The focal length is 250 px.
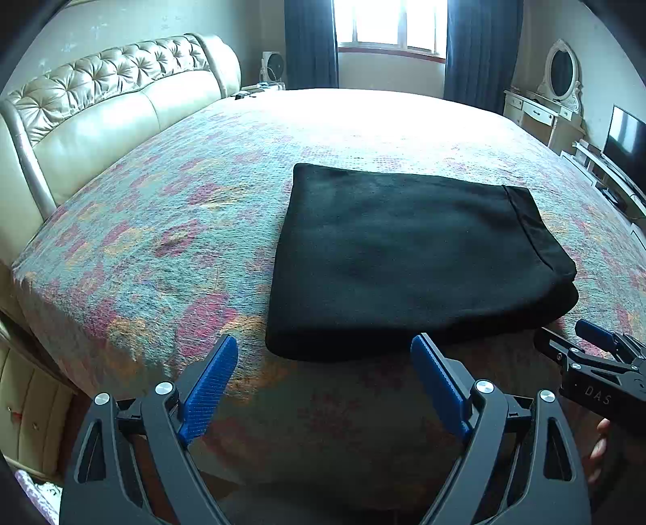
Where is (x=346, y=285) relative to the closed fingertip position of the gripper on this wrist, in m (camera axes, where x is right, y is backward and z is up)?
(0.017, -0.049, 0.025)

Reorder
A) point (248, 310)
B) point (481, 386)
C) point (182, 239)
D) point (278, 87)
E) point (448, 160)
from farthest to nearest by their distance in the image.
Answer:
point (278, 87), point (448, 160), point (182, 239), point (248, 310), point (481, 386)

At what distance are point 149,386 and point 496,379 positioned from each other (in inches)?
12.47

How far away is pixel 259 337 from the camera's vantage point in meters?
0.204

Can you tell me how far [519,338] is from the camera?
18.4 centimetres

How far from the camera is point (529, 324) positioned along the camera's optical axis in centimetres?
16.3

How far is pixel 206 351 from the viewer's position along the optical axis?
0.195 m

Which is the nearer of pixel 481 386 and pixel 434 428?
pixel 481 386

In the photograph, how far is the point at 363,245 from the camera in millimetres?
209

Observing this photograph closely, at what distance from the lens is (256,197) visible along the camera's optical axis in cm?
36.4

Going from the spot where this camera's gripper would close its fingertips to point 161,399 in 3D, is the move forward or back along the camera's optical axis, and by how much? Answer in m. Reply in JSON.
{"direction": "back", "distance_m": 0.069}

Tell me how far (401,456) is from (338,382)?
77 millimetres

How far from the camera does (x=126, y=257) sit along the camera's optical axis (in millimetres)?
284

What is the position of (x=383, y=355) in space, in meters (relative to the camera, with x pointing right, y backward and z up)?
(0.049, -0.189, -0.068)

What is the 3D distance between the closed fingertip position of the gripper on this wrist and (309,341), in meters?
0.032

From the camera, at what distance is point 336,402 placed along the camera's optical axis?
0.550 ft

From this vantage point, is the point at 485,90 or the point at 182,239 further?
the point at 485,90

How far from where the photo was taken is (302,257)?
0.665ft

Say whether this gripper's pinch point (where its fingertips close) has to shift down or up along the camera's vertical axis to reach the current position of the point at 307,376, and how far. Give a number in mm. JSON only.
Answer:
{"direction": "down", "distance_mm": 47}

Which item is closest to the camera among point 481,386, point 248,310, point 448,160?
point 481,386

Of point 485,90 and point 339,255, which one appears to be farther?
point 485,90

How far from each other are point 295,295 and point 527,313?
7.61 inches

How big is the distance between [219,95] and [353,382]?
1.756 metres

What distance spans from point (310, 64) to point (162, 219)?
10.175ft

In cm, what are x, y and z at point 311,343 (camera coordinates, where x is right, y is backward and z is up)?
(-0.8, -16.0, -4.7)

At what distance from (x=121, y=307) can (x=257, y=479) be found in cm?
24.2

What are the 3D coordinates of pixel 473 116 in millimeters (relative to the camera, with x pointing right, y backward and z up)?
(758, -893, 778)
